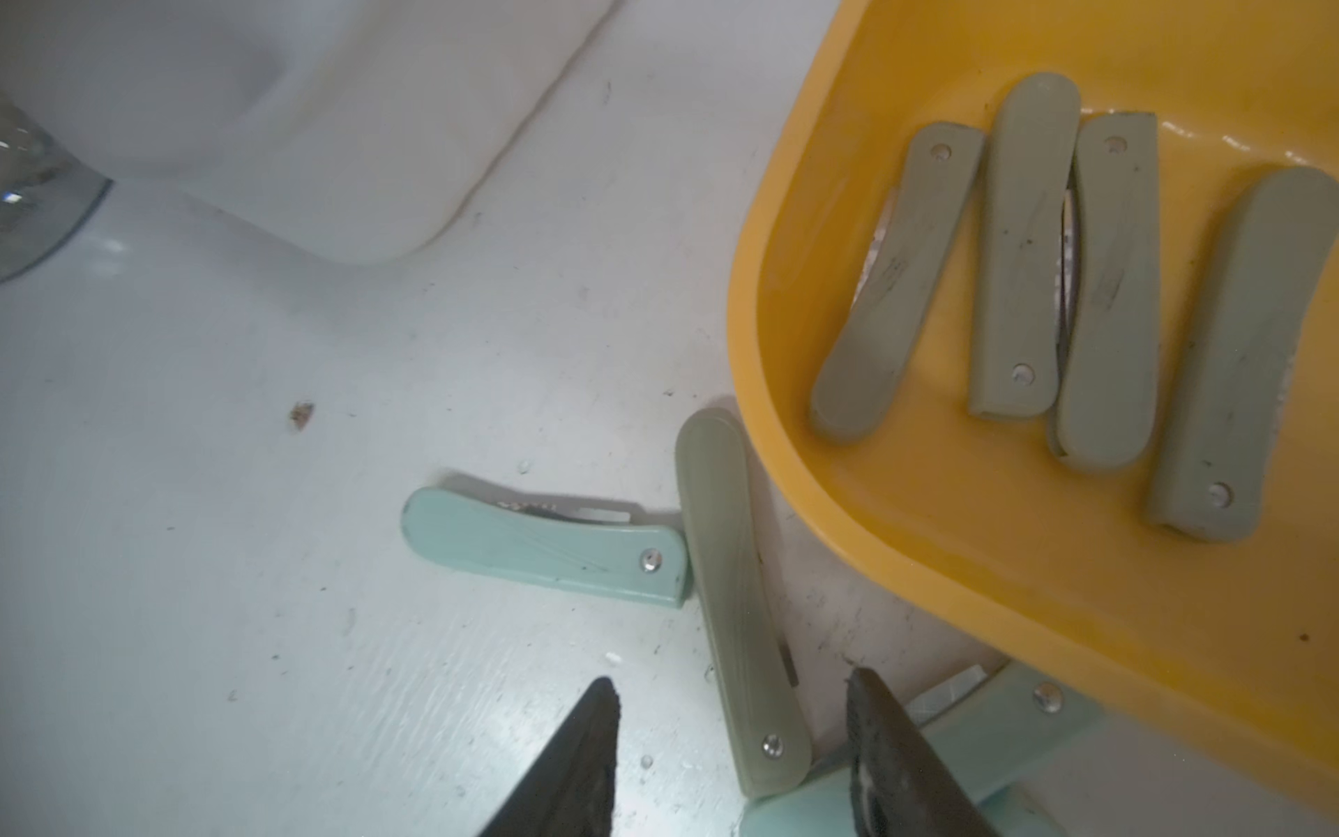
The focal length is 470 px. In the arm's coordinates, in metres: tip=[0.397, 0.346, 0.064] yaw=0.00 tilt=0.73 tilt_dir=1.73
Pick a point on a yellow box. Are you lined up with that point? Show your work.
Yellow box: pixel (1192, 632)
Spot straight below the gripper: (721, 657)
Offset right in the picture ~ 0.122 m
Offset up in the picture ~ 0.009 m
Picture right, in the arm's axes = (cos(yaw), sin(yaw)) = (cos(0.00), sin(0.00)) = (1.000, 0.000)
Picture up, in the arm's axes = (-sin(yaw), cos(yaw)) = (0.000, 1.000)
Move = offset right * picture right + offset up * picture up = 0.122 * (1.000, 0.000) + 0.009 * (0.000, 1.000) = (0.122, 0.009) m
Target = tip + move = (0.397, 0.346) + (0.122, 0.009) = (0.519, 0.355) m
Length of the move = sqrt(0.122**2 + 0.009**2) = 0.122 m
Lined up (within 0.02 m)? 0.122 >= 0.02, so no
